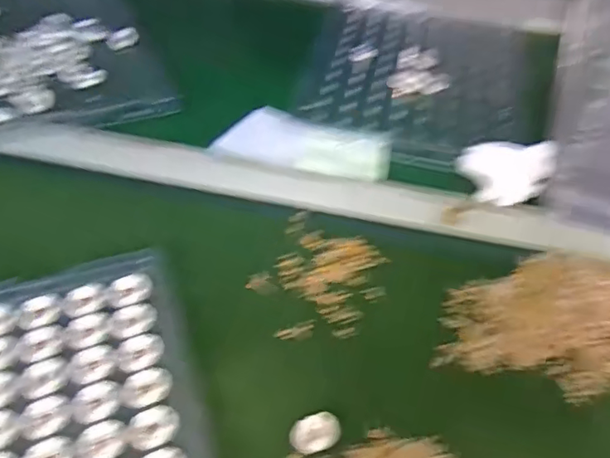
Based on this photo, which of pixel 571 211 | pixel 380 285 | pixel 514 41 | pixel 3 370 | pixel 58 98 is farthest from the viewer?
pixel 514 41

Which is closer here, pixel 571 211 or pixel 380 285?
pixel 380 285

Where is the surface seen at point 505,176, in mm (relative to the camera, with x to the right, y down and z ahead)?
(189, -50, 536)

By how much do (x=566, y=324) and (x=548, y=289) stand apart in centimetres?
2.8

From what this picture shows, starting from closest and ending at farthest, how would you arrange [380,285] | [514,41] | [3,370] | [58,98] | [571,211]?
[3,370]
[380,285]
[571,211]
[58,98]
[514,41]

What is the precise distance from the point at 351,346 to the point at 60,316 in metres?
0.215

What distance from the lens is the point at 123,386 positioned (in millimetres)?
383

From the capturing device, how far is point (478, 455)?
39.3 centimetres

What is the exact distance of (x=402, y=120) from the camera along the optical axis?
628 mm

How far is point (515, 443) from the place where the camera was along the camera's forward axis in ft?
1.289

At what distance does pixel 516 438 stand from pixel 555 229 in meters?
0.209

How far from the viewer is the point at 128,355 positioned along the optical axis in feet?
1.311

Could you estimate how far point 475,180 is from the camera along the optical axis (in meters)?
0.533

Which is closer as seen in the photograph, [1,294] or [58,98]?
[1,294]

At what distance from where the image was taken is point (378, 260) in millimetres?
471

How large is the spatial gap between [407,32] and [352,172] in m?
0.310

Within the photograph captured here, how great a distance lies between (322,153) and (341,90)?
0.121m

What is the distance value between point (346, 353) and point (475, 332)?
9.9cm

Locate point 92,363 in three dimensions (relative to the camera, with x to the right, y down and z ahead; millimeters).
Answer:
(-147, 93, 392)

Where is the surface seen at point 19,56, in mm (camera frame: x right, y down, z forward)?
(-333, -202, 663)

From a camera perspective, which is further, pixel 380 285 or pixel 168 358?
pixel 380 285

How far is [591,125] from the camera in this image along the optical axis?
484 mm

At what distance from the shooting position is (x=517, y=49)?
0.723 m
